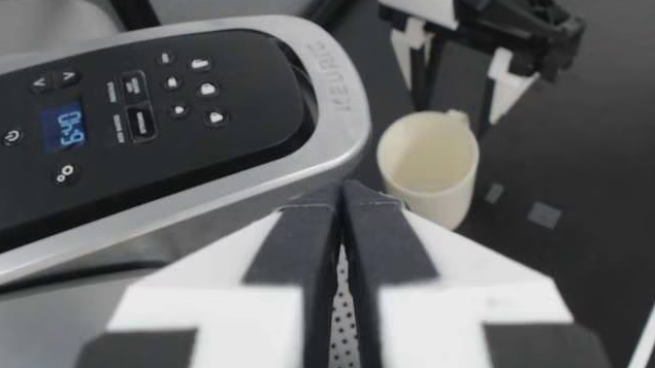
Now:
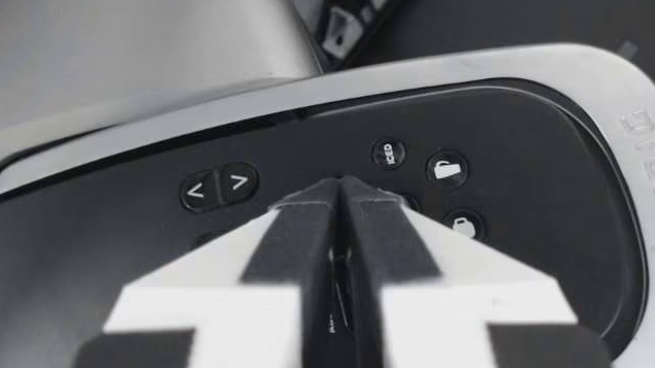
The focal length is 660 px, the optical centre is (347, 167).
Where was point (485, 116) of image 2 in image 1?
[226, 43]
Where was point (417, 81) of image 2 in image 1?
[187, 30]
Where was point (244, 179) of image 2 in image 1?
[72, 74]
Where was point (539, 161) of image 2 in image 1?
[257, 61]
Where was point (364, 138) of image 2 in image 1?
[152, 54]
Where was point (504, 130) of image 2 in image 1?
[237, 48]
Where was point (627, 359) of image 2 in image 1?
[308, 152]
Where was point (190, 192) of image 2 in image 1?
[35, 83]
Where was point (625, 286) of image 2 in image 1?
[305, 115]
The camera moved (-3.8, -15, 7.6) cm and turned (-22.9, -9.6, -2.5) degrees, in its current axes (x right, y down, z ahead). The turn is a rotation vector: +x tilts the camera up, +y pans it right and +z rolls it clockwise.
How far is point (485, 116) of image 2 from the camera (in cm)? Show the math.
In image 1: (226, 43)
Lens distortion: small
Corrected for the turn = (226, 43) rotated by (22.9, 9.6, 2.5) degrees = (341, -269)
Disparity in y = -269 - 116 = -385 px
Pixels from centre = -269 - 167 = -436 px
Depth = (focal length * move down - pixels from centre * move ahead) / disparity = (660 * (-15) - (-436) * 7.6) / (-385) = (-9900 - (-3313.6)) / (-385) = -6586.4 / (-385) = 17.1 cm
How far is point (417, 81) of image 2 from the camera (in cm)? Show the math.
In image 1: (187, 30)
Lens distortion: small
Corrected for the turn = (187, 30) rotated by (22.9, 9.6, 2.5) degrees = (297, -286)
Disparity in y = -286 - 81 = -367 px
Pixels from centre = -286 - 167 = -453 px
Depth = (focal length * move down - pixels from centre * move ahead) / disparity = (660 * (-15) - (-453) * 7.6) / (-367) = (-9900 - (-3442.8)) / (-367) = -6457.2 / (-367) = 17.6 cm
